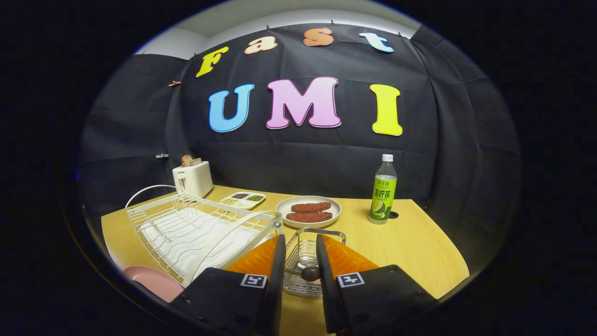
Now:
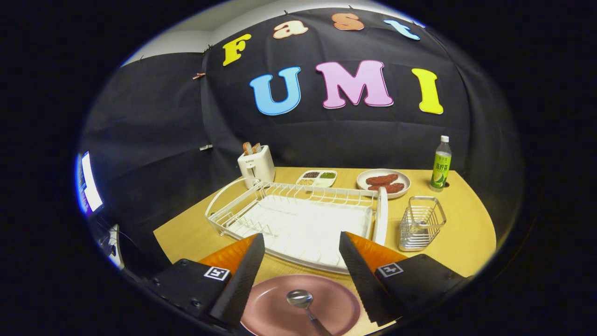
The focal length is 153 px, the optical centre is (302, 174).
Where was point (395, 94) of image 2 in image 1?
[345, 113]
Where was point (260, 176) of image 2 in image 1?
[188, 188]
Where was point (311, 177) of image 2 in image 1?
[238, 198]
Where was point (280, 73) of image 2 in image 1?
[235, 89]
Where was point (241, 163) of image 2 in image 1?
[175, 173]
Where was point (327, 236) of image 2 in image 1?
[210, 257]
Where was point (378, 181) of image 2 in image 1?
[304, 209]
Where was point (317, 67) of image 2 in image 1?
[269, 85]
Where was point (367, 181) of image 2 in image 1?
[292, 207]
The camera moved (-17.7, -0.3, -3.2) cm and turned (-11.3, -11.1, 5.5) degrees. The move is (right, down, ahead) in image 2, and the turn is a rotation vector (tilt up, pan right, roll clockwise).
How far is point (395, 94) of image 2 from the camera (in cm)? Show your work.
In image 1: (345, 113)
Lens distortion: too large to triangulate
Estimated depth ≈ 52.9 cm
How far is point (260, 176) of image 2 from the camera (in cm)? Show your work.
In image 1: (188, 188)
Lens distortion: too large to triangulate
Estimated depth ≈ 61.0 cm
